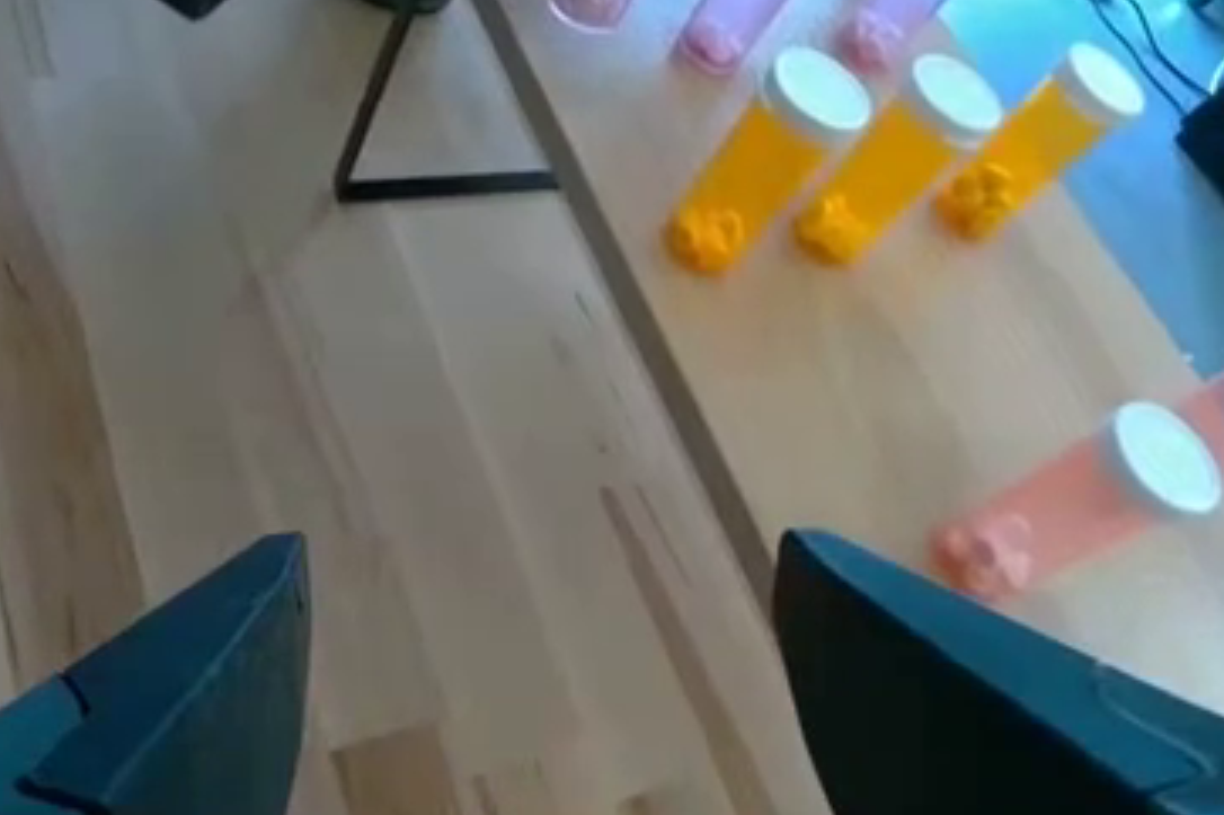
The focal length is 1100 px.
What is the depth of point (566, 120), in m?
0.32
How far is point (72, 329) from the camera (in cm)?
40.0
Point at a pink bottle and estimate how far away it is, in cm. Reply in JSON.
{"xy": [1131, 481], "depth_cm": 23.2}
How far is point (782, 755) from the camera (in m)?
0.40
